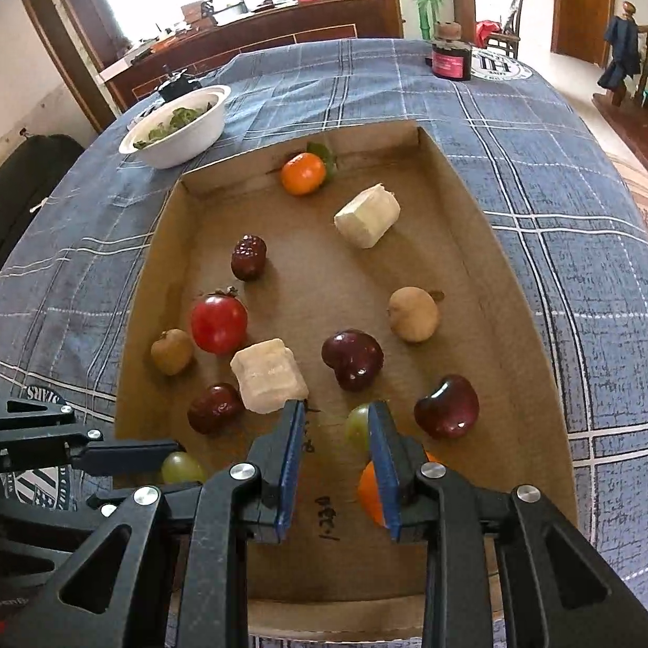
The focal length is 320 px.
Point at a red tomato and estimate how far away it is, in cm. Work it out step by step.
Pixel: (219, 317)
Edge pixels: (219, 294), (219, 354)
Apparent size = 354 - 294 = 60 px
Real size ≈ 3.3 cm
Depth = focal length × real size / apparent size = 320 × 3.3 / 60 = 17.6 cm
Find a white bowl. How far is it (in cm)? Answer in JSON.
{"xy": [202, 133], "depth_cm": 28.8}
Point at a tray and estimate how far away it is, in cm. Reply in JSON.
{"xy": [339, 580], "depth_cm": 11.9}
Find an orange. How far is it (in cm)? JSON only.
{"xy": [304, 172], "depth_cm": 21.7}
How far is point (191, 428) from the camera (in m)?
0.17
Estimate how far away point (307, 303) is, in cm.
19.2
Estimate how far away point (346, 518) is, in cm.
13.3
